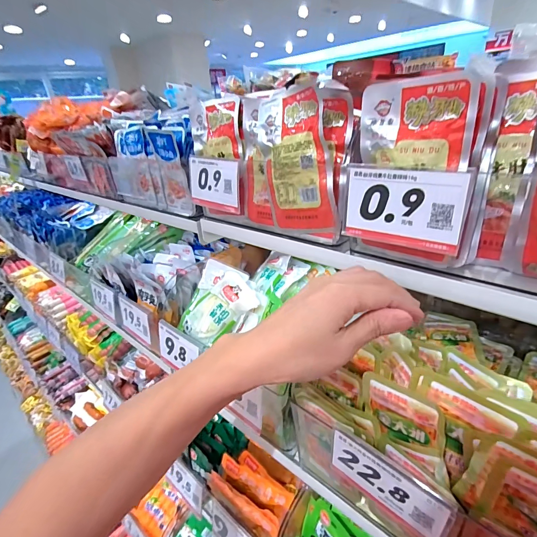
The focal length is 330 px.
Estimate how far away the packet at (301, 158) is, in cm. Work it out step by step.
Opposite edges: (284, 89), (306, 232)
Physical size ≈ 15.2 cm
Apparent size = √((306 − 284)² + (232 − 89)²) = 145 px
Depth = focal length × physical size / apparent size = 330 × 15.2 / 145 = 34.6 cm
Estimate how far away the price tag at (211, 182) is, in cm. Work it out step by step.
Opposite edges: (214, 159), (214, 209)
Physical size ≈ 6.5 cm
Apparent size = 209 − 159 = 50 px
Depth = focal length × physical size / apparent size = 330 × 6.5 / 50 = 42.9 cm
